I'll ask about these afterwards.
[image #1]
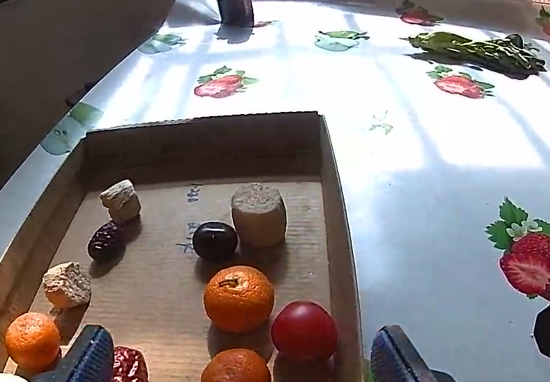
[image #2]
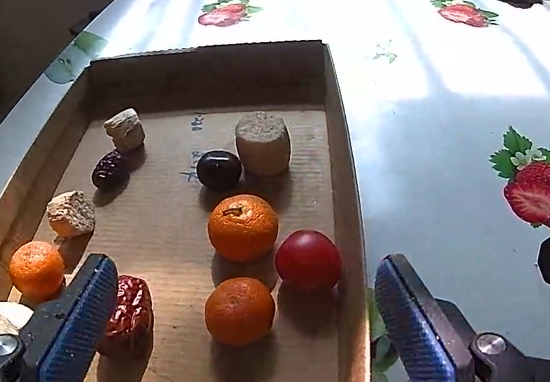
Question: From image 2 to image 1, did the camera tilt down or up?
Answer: up

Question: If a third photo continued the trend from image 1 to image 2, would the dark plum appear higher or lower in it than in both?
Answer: higher

